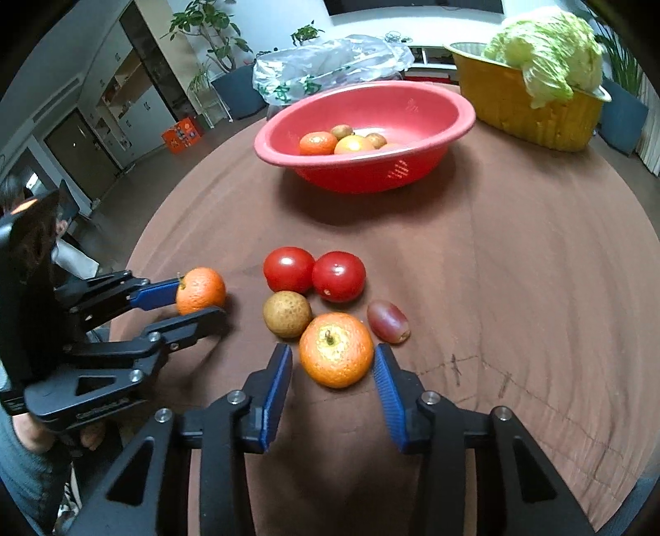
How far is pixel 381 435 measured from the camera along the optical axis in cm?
10.7

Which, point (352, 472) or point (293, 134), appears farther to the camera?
point (293, 134)

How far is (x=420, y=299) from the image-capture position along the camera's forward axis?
0.445 feet

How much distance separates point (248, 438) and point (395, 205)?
0.585ft

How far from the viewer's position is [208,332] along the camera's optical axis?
0.143 meters

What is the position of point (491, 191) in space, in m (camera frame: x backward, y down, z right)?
(-0.168, -0.079, 0.132)

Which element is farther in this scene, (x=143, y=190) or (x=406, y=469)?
(x=143, y=190)

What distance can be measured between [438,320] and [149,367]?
15.2 cm

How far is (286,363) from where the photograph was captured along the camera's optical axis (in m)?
0.103

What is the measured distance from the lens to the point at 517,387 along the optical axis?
0.097 m

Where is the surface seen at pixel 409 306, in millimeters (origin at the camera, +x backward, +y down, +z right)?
(-136, 11, 44)

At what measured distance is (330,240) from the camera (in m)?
0.181

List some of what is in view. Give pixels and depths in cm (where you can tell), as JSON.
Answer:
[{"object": "pale green cabbage", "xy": [544, 62]}, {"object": "small purple oval fruit", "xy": [387, 322], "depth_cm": 12.6}, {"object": "brown speckled round fruit", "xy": [286, 313], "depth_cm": 13.6}]

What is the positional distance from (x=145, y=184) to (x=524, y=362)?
318.0 centimetres

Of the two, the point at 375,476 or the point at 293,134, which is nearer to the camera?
the point at 375,476

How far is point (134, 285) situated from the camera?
142 mm

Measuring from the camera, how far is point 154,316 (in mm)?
196

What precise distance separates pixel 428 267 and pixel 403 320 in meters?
0.042
